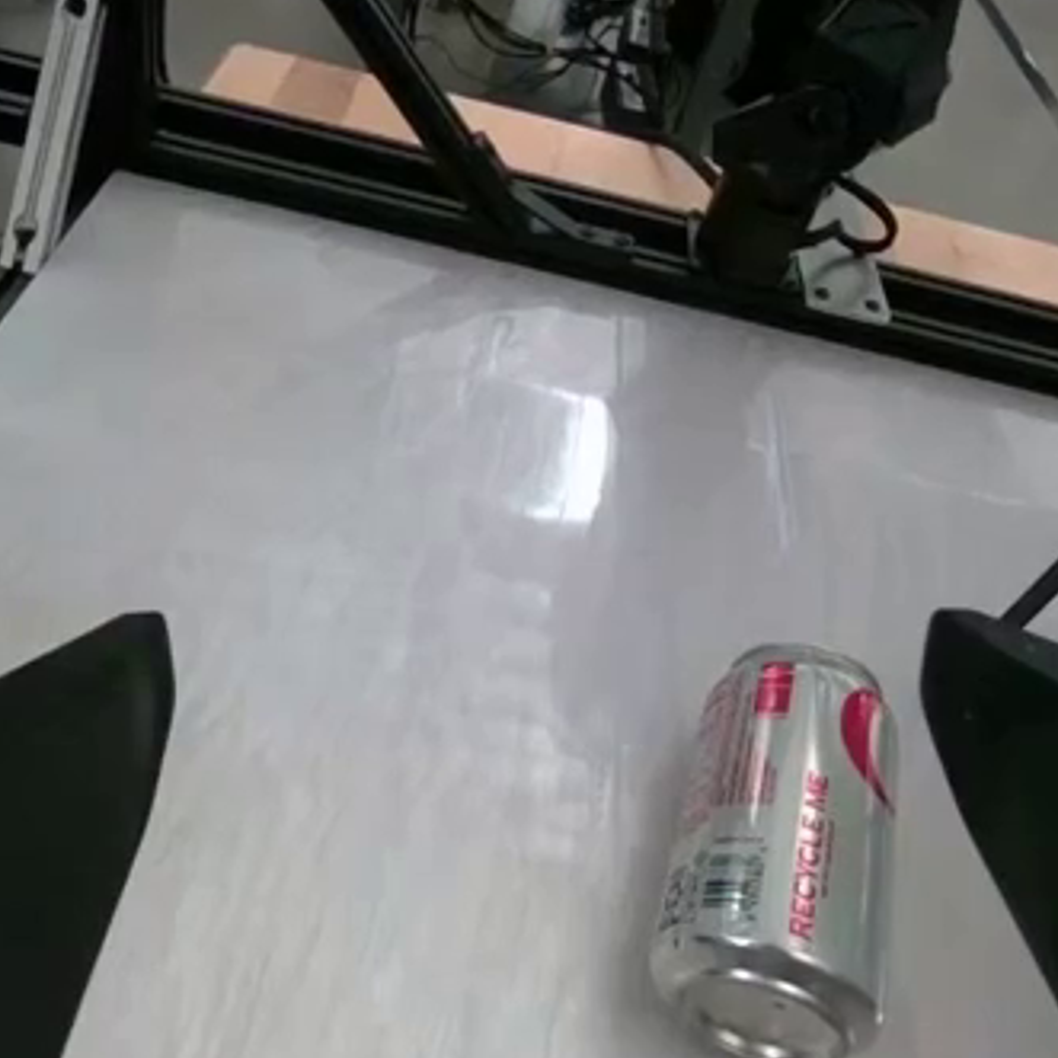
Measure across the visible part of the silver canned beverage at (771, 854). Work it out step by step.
Real span ≈ 6.3 cm
Edge pixels: (672, 849), (889, 862)
Span in the image = sqrt((889 - 672)^2 + (862 - 849)^2) = 217 px
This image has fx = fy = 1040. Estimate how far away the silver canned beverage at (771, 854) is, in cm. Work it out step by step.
Depth = focal length * real span / span in the image = 1040 * 6.3 / 217 = 30.2 cm
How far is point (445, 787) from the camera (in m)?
0.360
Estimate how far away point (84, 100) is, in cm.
51.3
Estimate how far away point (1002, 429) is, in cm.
56.8
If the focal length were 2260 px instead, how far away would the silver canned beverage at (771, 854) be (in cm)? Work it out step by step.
Depth = focal length * real span / span in the image = 2260 * 6.3 / 217 = 65.6 cm
